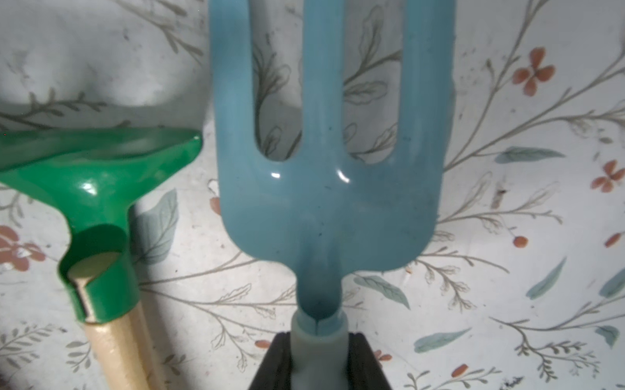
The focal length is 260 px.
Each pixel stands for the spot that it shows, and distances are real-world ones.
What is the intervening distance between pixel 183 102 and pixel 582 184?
16.2 cm

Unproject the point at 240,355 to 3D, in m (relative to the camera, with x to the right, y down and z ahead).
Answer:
(-0.036, 0.075, 0.132)

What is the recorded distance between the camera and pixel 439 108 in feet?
0.297

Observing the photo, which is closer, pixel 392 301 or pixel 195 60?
pixel 195 60

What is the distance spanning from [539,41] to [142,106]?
13.2 centimetres

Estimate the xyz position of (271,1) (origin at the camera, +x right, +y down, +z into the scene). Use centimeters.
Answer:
(-1.2, -5.2, 7.6)

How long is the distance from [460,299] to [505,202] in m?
0.052

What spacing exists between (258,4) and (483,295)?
154 millimetres

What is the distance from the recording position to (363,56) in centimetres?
8.3

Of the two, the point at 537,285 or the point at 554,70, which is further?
the point at 537,285

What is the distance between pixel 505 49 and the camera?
0.283 feet

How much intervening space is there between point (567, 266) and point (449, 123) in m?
0.105

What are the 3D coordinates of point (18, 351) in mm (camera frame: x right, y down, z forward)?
(-129, 64, 120)

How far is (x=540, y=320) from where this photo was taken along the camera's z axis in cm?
14.2

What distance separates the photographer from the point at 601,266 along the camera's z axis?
130 mm

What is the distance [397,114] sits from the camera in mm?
92

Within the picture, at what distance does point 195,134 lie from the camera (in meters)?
0.087

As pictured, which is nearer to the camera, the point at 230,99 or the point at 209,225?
the point at 230,99

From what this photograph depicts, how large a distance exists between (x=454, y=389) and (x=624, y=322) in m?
0.108

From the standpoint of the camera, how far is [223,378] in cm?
13.7

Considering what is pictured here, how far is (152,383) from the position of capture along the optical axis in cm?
11.0
